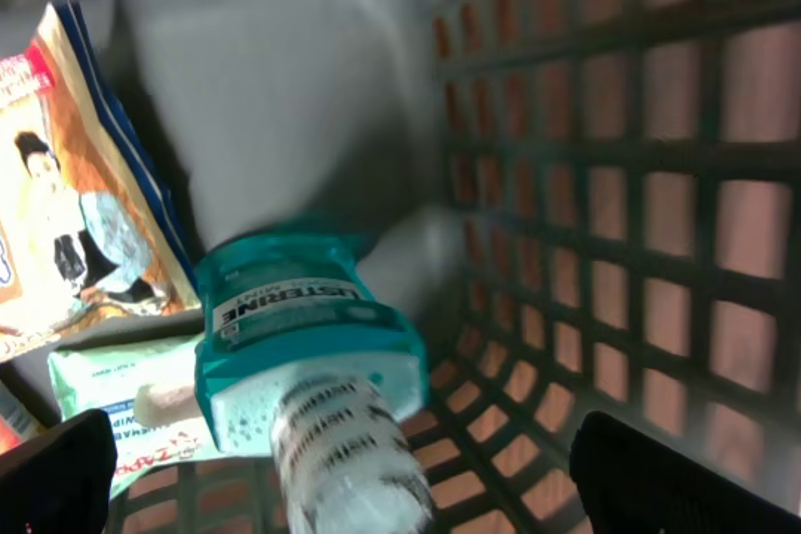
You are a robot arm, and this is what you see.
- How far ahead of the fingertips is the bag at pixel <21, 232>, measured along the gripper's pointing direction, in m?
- Approximately 0.104 m.
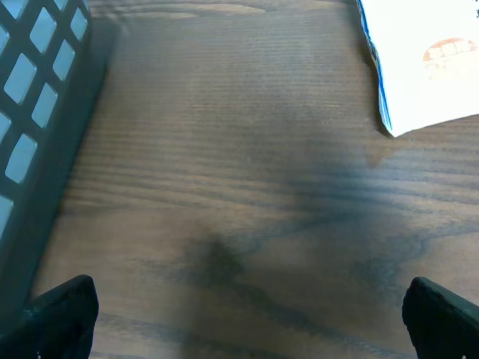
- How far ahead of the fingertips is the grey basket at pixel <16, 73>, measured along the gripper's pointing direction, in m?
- Approximately 0.098 m.
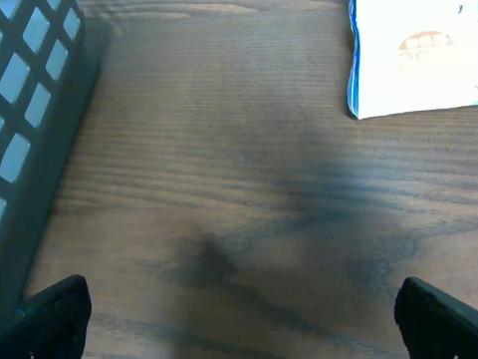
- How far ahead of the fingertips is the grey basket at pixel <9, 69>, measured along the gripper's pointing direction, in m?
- Approximately 0.099 m.
